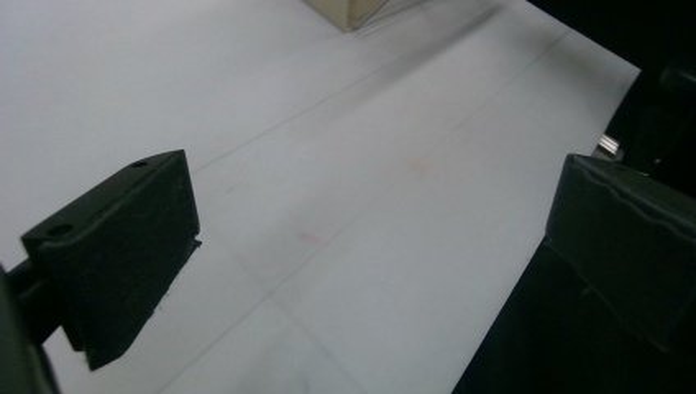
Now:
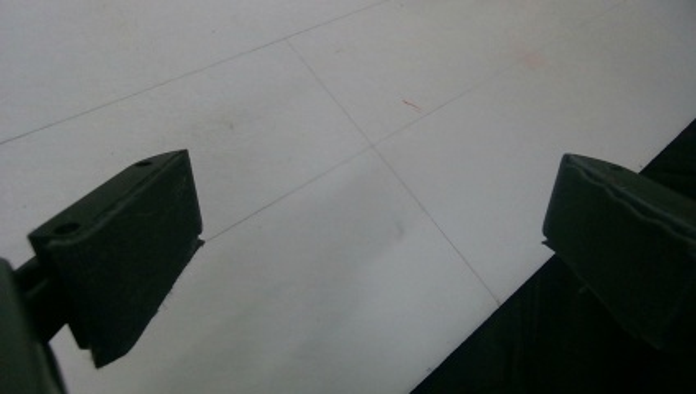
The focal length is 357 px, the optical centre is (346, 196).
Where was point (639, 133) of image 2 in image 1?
[523, 224]
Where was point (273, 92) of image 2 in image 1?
hidden
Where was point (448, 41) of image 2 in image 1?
[341, 161]
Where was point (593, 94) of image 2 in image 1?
[479, 191]
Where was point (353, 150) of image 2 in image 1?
[251, 302]
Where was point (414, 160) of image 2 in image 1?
[315, 299]
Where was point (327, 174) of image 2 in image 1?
[223, 338]
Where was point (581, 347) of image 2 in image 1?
out of view
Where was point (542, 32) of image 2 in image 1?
[427, 136]
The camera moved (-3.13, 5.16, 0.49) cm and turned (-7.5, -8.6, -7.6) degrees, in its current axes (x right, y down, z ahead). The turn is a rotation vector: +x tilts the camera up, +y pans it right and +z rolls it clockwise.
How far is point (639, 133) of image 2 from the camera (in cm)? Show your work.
Match in image 1: (523, 224)
Lens distortion: small
With the camera's turn undone = (523, 224) rotated by (7.5, 8.6, 7.6) degrees = (591, 207)
Parallax in y = 207 - 133 = 74 px
Pixels from centre = 207 - 196 = 11 px
Depth = (focal length · move down - pixels from centre · move ahead) / parallax = (357 · 5.16 - 11 · 0.49) / 74 = (1842.12 - 5.39) / 74 = 1836.73 / 74 = 24.8 cm
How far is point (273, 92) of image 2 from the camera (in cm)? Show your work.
Match in image 1: hidden, so can't triangulate
Depth ≈ 20.5 cm
